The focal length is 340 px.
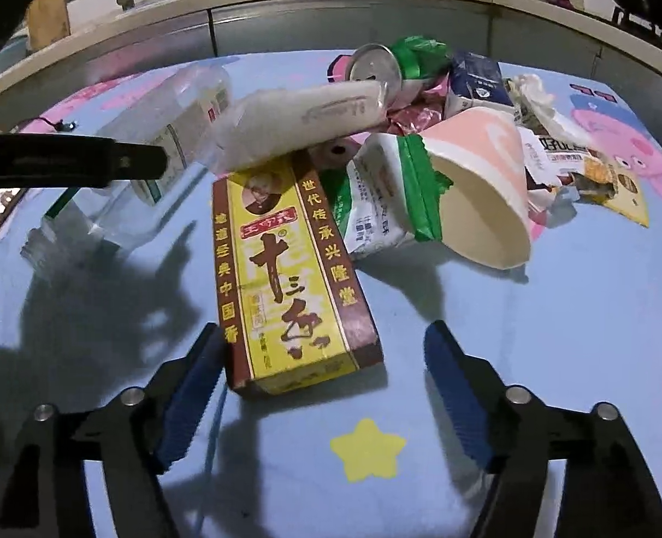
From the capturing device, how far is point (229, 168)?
6.36 inches

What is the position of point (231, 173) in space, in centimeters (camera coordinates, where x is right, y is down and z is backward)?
(-5.5, -5.2, -17.5)

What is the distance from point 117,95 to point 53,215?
0.423 metres

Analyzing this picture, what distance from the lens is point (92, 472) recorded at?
0.106 metres

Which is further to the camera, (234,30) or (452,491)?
(234,30)

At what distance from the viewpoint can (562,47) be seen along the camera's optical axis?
50.0 centimetres

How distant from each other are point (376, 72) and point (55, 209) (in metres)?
0.234

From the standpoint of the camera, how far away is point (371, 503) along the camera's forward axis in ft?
0.340

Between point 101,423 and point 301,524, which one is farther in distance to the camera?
point 301,524

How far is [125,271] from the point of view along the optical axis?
6.97 inches

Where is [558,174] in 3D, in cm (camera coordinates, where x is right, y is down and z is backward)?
(15.0, -5.9, -17.6)

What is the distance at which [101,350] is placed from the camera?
14.4 centimetres

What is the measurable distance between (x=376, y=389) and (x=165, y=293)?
0.119 meters

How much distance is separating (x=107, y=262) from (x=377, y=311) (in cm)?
16.9

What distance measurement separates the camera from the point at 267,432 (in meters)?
0.124

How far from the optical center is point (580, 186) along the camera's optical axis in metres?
0.175

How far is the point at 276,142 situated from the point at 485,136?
10.7 cm

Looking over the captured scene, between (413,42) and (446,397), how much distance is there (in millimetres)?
259

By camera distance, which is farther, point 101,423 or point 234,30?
point 234,30

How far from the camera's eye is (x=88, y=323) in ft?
0.508

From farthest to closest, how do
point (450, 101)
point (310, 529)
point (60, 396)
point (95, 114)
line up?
point (95, 114), point (450, 101), point (60, 396), point (310, 529)

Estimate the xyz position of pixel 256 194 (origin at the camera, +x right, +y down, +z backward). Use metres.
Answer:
(-0.037, -0.037, -0.161)

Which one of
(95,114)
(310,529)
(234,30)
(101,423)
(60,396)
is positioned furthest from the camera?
(234,30)
